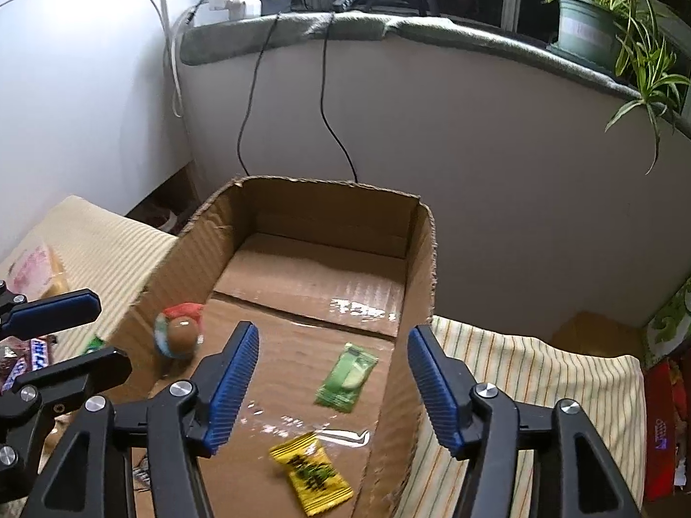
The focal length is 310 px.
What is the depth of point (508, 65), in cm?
29.8
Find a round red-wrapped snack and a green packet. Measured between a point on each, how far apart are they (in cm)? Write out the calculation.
Round red-wrapped snack: at (180, 333), depth ≈ 18.9 cm
Green packet: at (347, 378), depth ≈ 18.8 cm
Gap across the image ≈ 11.8 cm
Depth gap = 18.9 − 18.8 = 0.1 cm
Straight-line distance = √(gap across the image² + depth gap²) = √(11.8² + 0.1²) = 11.8 cm
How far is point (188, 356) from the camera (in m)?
0.19
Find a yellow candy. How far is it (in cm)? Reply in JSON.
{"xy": [311, 472], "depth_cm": 13.5}
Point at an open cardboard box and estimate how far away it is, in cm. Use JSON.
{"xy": [329, 216], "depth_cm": 26.1}
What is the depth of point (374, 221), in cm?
25.1
